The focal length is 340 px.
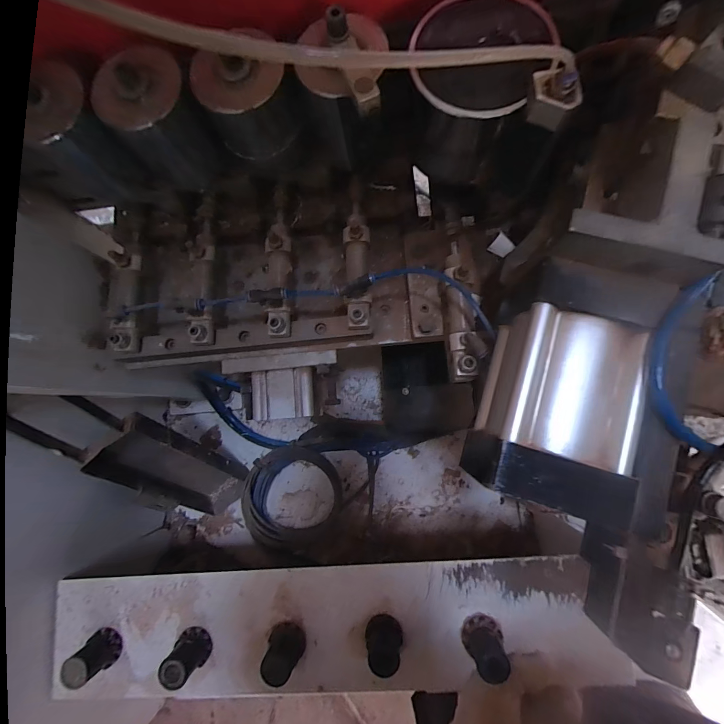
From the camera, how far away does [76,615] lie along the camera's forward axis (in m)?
0.369

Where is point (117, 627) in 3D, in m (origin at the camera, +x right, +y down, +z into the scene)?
(-0.261, 0.284, 0.361)

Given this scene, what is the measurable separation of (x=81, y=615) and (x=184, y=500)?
0.155 metres

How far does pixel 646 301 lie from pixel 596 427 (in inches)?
2.98

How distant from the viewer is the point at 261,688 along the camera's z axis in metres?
0.340

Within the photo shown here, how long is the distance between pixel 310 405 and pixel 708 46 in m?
0.345

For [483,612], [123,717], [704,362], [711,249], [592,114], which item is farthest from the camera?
[123,717]

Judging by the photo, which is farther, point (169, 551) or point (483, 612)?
point (169, 551)

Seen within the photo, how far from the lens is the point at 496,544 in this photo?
53.0 centimetres

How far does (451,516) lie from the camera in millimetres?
540

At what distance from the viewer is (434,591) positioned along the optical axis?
34.9 cm

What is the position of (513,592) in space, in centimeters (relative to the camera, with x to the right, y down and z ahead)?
(15.4, 23.4, 34.3)

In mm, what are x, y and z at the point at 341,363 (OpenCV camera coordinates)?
(-36, 3, 594)

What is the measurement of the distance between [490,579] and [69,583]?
45.9 cm

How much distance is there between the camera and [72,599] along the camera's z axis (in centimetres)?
37.2

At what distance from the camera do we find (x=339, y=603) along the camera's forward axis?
352mm

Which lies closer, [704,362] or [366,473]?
[704,362]

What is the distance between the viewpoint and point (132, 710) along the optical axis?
0.447m

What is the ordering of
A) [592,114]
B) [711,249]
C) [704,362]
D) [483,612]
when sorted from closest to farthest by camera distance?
[711,249], [704,362], [592,114], [483,612]

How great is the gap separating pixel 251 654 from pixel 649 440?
410mm

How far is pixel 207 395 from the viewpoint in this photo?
1.827ft

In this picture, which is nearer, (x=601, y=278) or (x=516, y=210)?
(x=601, y=278)

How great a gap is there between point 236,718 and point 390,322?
134.4 centimetres
